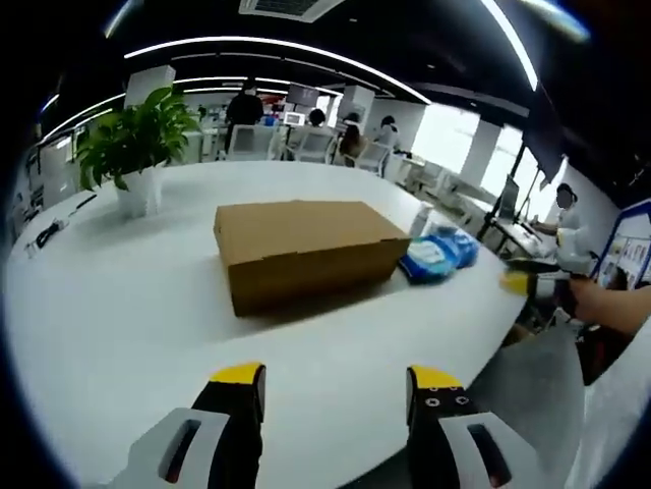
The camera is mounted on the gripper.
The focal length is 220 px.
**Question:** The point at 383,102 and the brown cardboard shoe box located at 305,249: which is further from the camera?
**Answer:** That's the point at 383,102.

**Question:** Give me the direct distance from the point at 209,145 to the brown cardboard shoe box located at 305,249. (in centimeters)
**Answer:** It comes to 355.4 centimeters.

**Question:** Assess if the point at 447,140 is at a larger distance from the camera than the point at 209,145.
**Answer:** yes

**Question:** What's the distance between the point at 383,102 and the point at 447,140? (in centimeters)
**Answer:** roughly 235.5 centimeters

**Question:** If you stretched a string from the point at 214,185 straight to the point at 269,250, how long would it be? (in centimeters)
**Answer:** I get 54.4 centimeters.

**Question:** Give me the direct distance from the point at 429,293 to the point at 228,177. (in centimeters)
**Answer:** The distance is about 76.0 centimeters.

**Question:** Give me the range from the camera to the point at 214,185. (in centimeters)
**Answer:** About 59.6 centimeters.

